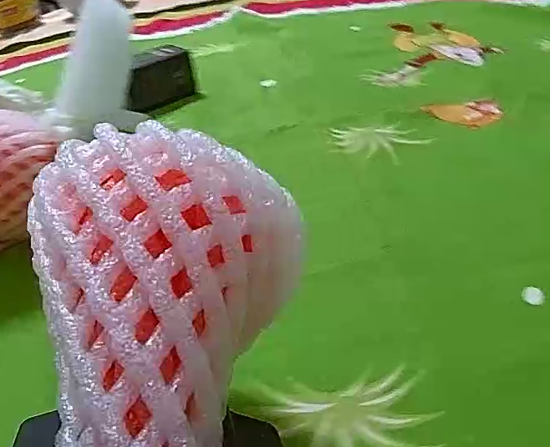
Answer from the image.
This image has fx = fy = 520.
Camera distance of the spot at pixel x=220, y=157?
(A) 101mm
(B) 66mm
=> (A)
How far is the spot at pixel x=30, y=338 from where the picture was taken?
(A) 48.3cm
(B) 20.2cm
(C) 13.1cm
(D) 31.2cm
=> (B)
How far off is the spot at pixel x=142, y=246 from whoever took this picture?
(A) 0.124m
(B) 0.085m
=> (B)
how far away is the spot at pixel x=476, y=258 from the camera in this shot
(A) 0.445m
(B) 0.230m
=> (B)
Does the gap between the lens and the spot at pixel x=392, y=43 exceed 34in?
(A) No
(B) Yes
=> (A)
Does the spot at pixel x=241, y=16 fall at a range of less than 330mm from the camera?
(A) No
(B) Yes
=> (A)
